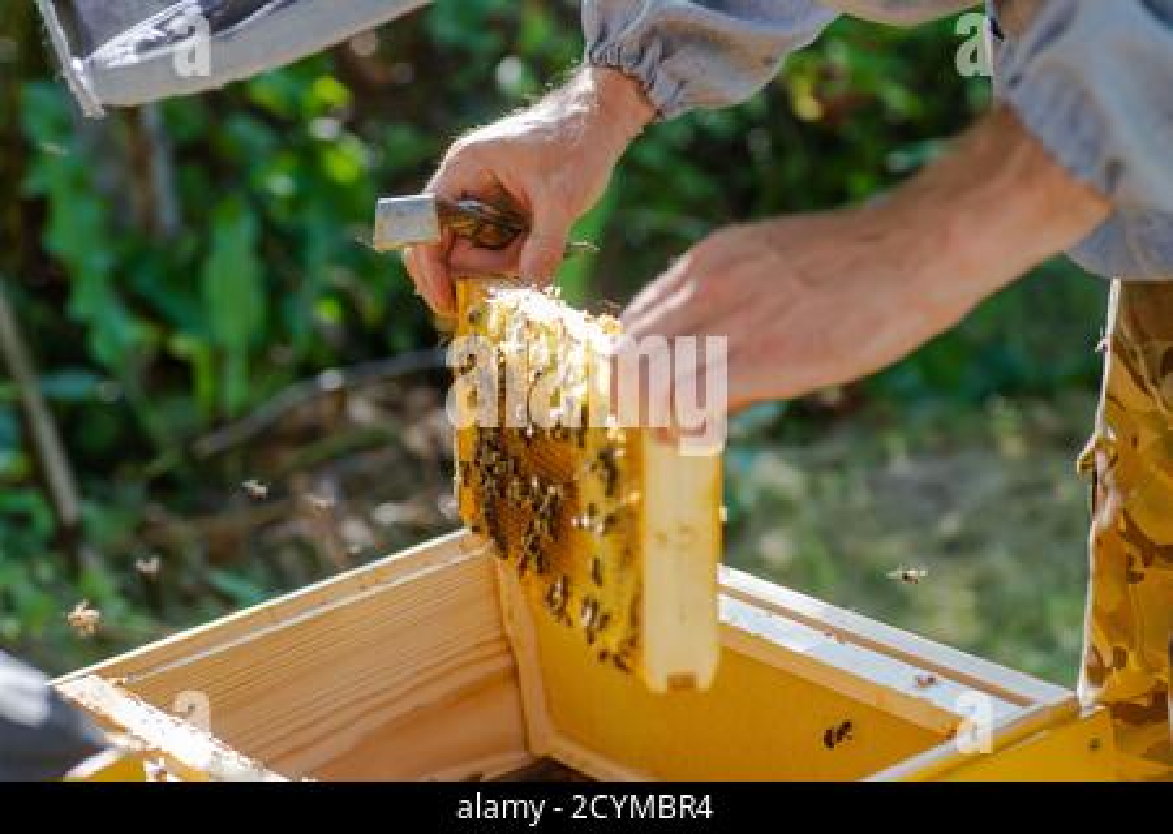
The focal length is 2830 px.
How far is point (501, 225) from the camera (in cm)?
139.0
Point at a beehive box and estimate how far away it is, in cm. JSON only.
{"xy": [548, 697], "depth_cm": 152.0}
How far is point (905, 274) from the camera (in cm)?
110.4
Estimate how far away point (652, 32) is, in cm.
141.7
